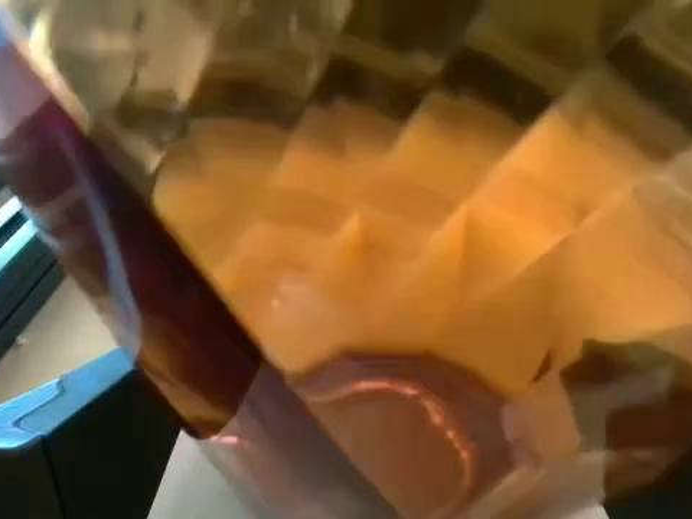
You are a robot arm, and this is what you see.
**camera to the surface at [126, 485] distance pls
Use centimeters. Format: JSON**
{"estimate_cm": 7.5}

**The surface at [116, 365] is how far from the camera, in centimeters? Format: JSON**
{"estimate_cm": 7.6}

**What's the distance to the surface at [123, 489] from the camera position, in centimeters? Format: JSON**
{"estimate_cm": 7.4}

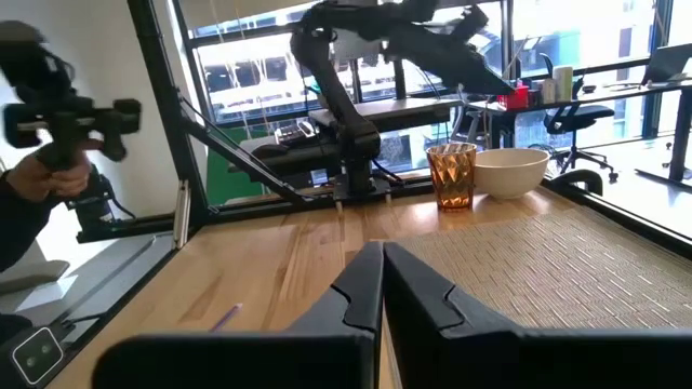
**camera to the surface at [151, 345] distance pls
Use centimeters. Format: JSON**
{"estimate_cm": 3.4}

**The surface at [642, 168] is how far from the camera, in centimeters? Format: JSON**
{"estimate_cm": 304.9}

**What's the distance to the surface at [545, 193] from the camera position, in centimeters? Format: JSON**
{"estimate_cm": 67.0}

